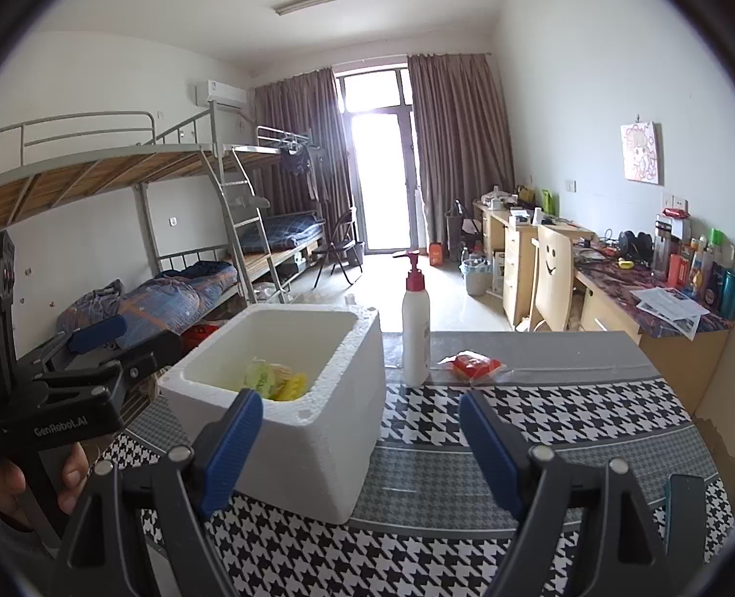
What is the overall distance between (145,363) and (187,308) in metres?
1.470

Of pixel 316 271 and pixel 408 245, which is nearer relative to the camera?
pixel 316 271

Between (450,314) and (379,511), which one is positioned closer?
(379,511)

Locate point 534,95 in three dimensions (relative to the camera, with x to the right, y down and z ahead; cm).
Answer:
(155.6, -191.3, 195.6)

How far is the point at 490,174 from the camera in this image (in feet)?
10.825

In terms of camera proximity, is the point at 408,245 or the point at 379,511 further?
the point at 408,245

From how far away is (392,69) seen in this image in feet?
10.149

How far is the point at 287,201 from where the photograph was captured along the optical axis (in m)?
3.908

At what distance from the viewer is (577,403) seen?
33.2cm

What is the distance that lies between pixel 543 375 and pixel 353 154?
12.635ft

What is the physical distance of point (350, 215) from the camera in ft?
9.876

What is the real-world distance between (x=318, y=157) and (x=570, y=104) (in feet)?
9.613

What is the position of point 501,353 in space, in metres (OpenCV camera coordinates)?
(0.236, 0.094, 0.478)

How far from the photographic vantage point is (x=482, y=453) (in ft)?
0.280

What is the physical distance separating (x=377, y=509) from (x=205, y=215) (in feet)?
11.127

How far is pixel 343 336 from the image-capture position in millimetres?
322

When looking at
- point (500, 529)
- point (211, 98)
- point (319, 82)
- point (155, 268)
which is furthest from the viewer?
point (319, 82)

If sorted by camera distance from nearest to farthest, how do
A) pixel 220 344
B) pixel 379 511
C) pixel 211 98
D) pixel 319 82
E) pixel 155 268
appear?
pixel 379 511, pixel 220 344, pixel 155 268, pixel 211 98, pixel 319 82

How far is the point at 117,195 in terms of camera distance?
67.43 inches

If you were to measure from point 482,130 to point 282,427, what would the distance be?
155.52 inches

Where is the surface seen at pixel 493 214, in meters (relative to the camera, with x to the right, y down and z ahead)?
(1.052, -0.709, 2.250)

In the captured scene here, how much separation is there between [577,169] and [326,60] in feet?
11.115

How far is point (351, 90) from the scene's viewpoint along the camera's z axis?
3314 mm
